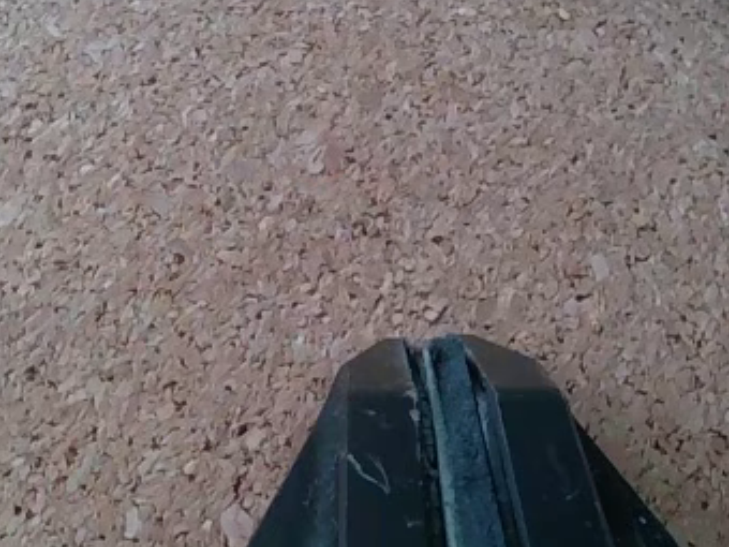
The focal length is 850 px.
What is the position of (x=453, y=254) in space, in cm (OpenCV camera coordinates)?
(1.2, -0.2, 11.3)

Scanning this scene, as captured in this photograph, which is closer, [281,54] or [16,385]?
[16,385]

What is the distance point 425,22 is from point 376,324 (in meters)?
0.05

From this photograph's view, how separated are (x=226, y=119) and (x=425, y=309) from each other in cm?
4.1

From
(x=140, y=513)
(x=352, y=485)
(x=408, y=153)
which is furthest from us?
(x=408, y=153)

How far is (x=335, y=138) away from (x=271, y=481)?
5.0cm

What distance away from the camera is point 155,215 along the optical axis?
0.12m

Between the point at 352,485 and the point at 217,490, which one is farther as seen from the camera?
the point at 217,490

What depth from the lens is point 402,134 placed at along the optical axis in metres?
0.12

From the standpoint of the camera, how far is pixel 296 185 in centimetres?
11.8

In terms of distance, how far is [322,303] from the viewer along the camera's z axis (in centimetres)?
11.0

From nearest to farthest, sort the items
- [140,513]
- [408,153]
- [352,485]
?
[352,485]
[140,513]
[408,153]

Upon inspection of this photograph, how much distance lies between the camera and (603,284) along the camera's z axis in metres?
0.11

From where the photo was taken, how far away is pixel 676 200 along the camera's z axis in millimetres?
116

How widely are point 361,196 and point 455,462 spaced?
0.05 metres

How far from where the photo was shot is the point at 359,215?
0.12 m

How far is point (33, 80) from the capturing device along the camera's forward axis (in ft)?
0.42

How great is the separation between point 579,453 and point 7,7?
0.369 feet

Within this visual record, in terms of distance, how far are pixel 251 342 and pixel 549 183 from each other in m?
0.05

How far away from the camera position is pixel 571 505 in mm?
66

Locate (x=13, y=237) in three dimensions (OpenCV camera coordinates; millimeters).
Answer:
(-48, -5, 116)

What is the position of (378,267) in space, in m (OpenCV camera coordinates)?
(0.002, -0.001, 0.113)

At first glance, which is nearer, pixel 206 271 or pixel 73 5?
pixel 206 271
